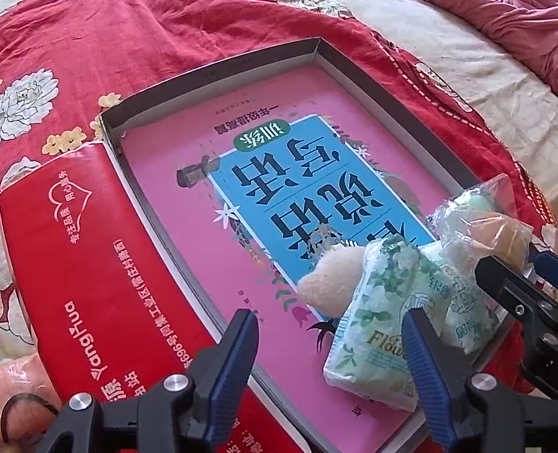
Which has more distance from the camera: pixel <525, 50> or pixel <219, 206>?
Pixel <525, 50>
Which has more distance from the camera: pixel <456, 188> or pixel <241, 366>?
Pixel <456, 188>
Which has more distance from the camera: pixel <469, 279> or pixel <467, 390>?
Pixel <469, 279>
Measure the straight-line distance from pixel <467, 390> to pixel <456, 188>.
23.7 centimeters
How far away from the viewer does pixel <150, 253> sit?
13.4 centimeters
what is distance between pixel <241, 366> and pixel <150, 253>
6.4 centimeters
